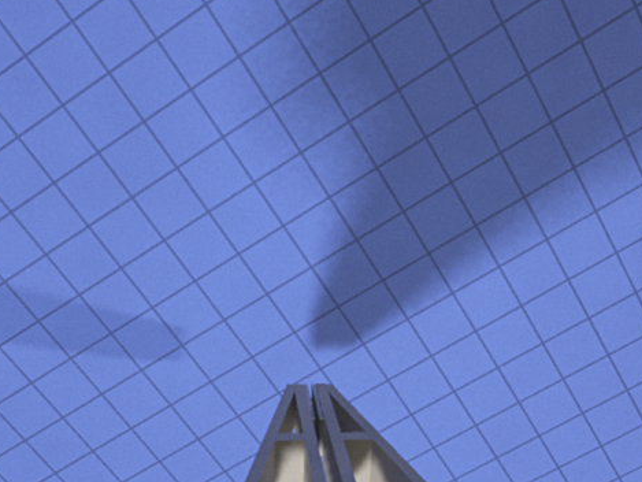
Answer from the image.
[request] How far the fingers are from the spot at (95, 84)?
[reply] 8.9 cm
